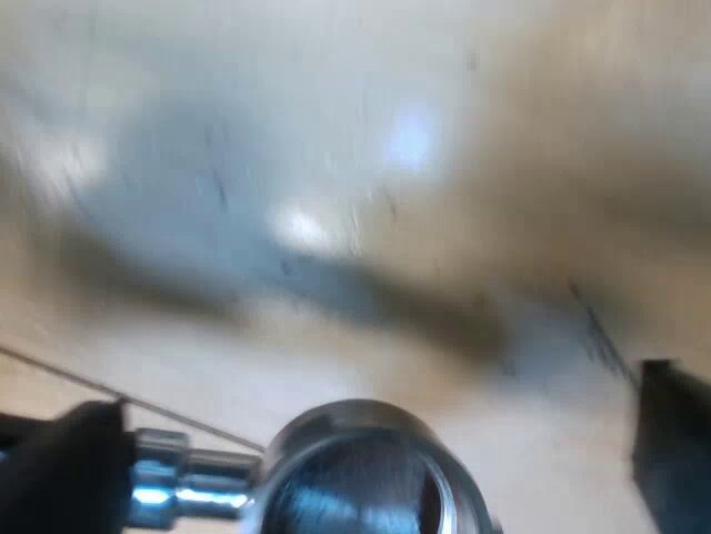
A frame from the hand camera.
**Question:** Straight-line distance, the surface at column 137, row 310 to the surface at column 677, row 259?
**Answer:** approx. 8.4 inches

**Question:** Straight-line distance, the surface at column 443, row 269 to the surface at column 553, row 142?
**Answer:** approx. 2.4 inches

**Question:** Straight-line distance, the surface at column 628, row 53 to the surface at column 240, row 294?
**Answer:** approx. 6.6 inches

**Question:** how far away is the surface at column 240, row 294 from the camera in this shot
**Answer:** approx. 11.0 inches

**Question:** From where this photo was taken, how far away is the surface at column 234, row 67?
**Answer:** approx. 10.0 inches

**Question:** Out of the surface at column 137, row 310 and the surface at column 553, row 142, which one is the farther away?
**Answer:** the surface at column 137, row 310

